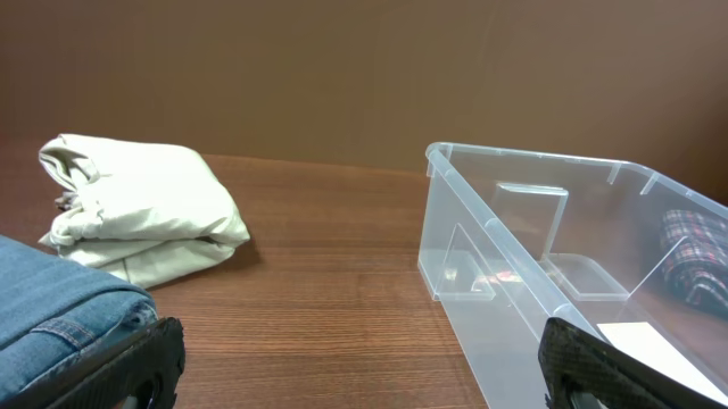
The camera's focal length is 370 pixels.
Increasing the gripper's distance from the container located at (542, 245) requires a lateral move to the left.
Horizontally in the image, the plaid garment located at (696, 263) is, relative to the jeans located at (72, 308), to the right.
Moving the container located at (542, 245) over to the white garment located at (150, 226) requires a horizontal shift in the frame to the left.
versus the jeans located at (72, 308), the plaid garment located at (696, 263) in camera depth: farther
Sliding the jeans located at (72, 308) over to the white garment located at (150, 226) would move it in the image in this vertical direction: up.
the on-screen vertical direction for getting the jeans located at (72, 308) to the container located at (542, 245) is up
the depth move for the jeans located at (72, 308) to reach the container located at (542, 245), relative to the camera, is farther
